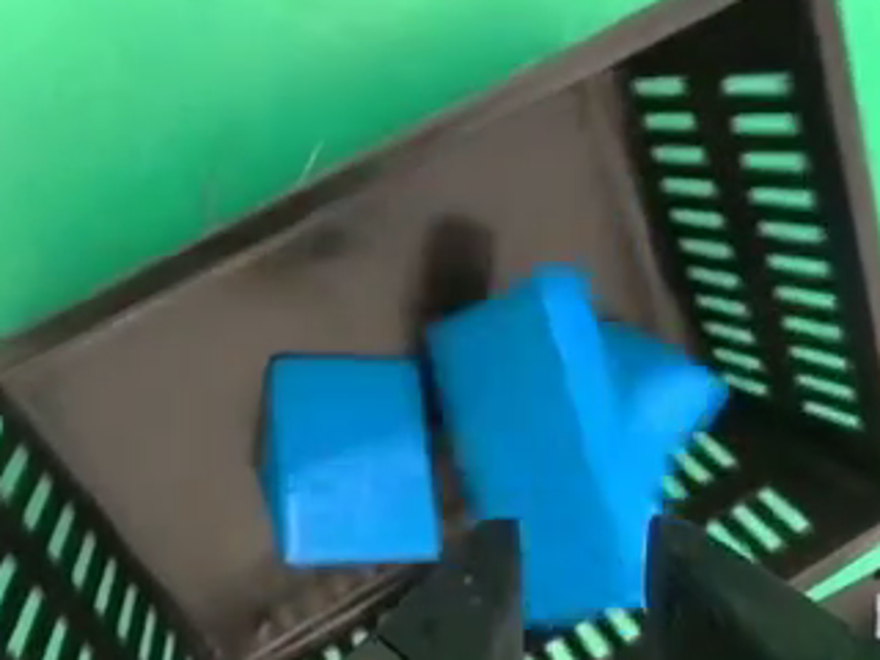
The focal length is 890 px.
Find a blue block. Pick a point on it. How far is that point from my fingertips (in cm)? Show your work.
Where the fingertips would meet: at (576, 563), depth ≈ 11.0 cm
Blue block: at (350, 493), depth ≈ 15.4 cm
Ahead = object depth − fingertip depth = 15.4 − 11.0 = 4.4 cm
Right of the fingertips ≈ -3.5 cm
Down from the fingertips ≈ -0.4 cm
Distance = √(ahead² + right² + down²) = √(4.4² + (-3.5)² + (-0.4)²) = 5.6 cm
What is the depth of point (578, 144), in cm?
18.1
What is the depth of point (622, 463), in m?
0.15
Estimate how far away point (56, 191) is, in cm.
14.7
